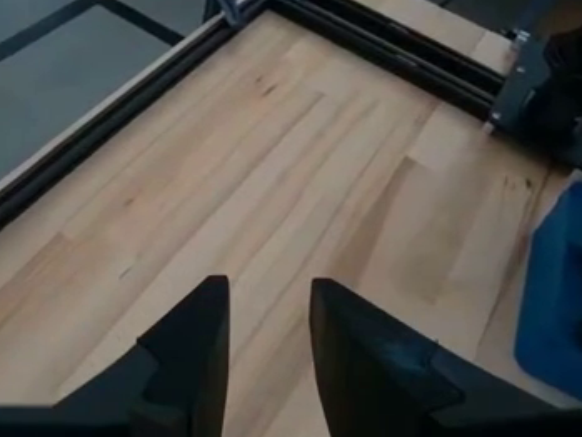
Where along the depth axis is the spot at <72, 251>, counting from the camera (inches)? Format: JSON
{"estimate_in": 17.6}
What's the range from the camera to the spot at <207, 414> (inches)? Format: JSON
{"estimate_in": 2.8}
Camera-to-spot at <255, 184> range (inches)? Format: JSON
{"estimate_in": 21.1}
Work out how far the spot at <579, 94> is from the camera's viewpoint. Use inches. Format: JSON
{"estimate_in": 23.9}
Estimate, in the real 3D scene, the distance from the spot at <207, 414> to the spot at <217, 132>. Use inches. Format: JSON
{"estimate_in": 20.2}
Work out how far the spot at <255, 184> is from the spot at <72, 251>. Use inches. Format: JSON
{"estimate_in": 7.4}
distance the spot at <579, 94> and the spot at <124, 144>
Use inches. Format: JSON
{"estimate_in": 18.9}
